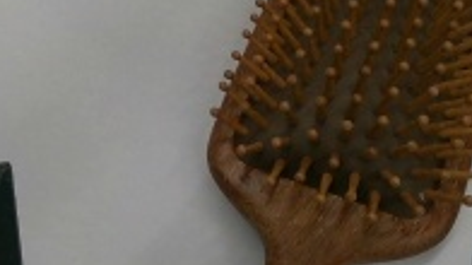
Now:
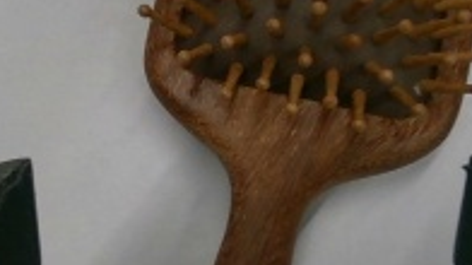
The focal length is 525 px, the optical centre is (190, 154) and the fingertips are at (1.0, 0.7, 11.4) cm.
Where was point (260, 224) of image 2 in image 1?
out of view
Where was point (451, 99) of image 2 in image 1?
[449, 207]
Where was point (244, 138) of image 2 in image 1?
[280, 218]
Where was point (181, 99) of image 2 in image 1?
[234, 183]
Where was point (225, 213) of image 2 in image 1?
out of view
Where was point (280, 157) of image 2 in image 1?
[308, 237]
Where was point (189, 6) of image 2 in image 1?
[247, 112]
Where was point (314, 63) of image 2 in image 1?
[340, 166]
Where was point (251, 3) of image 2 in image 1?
[296, 116]
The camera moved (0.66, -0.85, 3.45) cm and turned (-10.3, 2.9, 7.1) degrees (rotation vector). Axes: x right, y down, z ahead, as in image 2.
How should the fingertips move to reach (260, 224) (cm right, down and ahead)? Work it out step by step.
Same point in image 1: out of view, so can't triangulate
Depth by eye ≈ 12.3 cm
Right of the camera = (x - centre x) * depth / focal length = (260 - 190) * 12.3 / 525 = 1.6 cm
Down from the camera = (y - centre y) * depth / focal length = (224 - 154) * 12.3 / 525 = 1.6 cm
From the fingertips = (right, down, depth) - fingertips = (1.6, 1.6, 12.3) - (1.0, 0.7, 11.4) = (0.6, 0.9, 0.9) cm
Between the fingers? maybe
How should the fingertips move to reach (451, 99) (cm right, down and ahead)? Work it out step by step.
Same point in image 1: (449, 207)
Lens distortion: small
Without the rotation = (449, 207) rotated by (10.3, -2.9, -7.1) degrees = (416, 82)
Shift in x = 416 - 451 = -35 px
Pixels from centre = 416 - 190 = 226 px
Depth = (focal length * move right - pixels from centre * move ahead) / shift = (525 * 0.66 - 226 * 3.45) / (-35) = (346.5 - 779.7) / (-35) = -433.2 / (-35) = 12.4 cm
Right of the camera = (x - centre x) * depth / focal length = (451 - 190) * 12.4 / 525 = 6.2 cm
Down from the camera = (y - centre y) * depth / focal length = (99 - 154) * 12.4 / 525 = -1.3 cm
From the fingertips = (right, down, depth) - fingertips = (6.2, -1.3, 12.4) - (1.0, 0.7, 11.4) = (5.2, -2.0, 1.0) cm
Between the fingers? no
